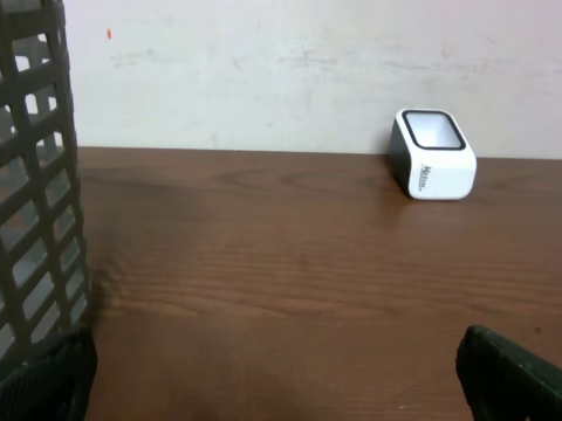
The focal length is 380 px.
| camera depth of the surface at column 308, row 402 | 25.9 cm. |
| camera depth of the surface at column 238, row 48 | 54.3 cm. |
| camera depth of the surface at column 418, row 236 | 43.6 cm. |
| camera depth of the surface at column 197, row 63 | 55.0 cm. |
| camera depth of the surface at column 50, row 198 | 20.6 cm. |
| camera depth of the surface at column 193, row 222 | 43.6 cm. |
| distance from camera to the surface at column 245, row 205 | 47.4 cm. |
